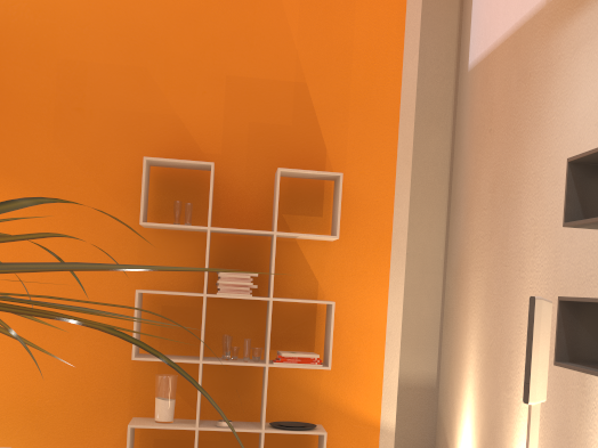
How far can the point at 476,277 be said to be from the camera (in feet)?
19.9

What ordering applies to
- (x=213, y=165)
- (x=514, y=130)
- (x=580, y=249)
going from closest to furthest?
(x=580, y=249)
(x=514, y=130)
(x=213, y=165)

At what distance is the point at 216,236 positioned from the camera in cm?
652

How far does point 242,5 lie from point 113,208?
4.99 feet

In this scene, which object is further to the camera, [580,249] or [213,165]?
[213,165]

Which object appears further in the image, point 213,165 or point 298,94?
point 298,94

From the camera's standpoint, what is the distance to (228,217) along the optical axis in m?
6.54

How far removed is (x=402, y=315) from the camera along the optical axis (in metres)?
6.58

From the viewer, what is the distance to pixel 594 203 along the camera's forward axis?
3.78 m

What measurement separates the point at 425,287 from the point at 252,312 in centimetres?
133

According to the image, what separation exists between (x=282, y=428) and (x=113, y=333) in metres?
4.99

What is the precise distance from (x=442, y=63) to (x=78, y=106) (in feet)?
8.21

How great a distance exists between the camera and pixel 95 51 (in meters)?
6.53

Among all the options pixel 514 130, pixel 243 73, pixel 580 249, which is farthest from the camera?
pixel 243 73

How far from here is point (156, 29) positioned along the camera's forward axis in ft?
21.6

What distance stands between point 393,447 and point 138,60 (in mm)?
2945

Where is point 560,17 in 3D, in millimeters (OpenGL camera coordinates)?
(1250, 985, -4826)

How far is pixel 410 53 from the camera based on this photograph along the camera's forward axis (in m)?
6.68

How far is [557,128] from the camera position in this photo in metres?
4.74

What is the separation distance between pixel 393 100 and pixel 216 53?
1.16 meters

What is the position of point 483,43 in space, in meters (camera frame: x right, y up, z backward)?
(1.15, 1.13, -6.36)

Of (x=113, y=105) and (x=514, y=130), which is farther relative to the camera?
(x=113, y=105)

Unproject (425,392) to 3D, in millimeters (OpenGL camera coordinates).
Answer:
(890, -1195, -7063)
